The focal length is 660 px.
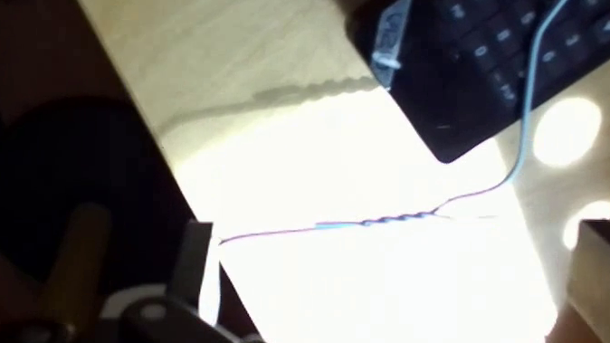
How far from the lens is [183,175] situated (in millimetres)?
226

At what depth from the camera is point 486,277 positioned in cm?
26.2

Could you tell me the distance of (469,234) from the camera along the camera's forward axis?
25.2 cm

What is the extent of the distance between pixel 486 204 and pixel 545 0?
0.086 meters

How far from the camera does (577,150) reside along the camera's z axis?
9.45 inches

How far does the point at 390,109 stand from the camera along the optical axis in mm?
224

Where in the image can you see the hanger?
(537, 48)

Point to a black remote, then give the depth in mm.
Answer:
(496, 22), 184 mm

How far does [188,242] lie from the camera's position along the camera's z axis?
141 millimetres

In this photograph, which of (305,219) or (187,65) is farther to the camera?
(305,219)

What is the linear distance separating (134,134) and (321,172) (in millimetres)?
805

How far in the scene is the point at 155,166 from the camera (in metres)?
1.017

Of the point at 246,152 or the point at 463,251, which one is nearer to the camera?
the point at 246,152

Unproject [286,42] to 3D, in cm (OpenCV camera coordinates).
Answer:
(-0.6, -4.1, 20.8)

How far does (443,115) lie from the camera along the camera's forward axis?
0.646ft

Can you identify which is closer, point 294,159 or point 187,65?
point 187,65

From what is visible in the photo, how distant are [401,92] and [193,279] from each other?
0.093m

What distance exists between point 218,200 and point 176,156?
2.3cm

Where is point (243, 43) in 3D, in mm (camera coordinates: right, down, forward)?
(-19, -40, 207)
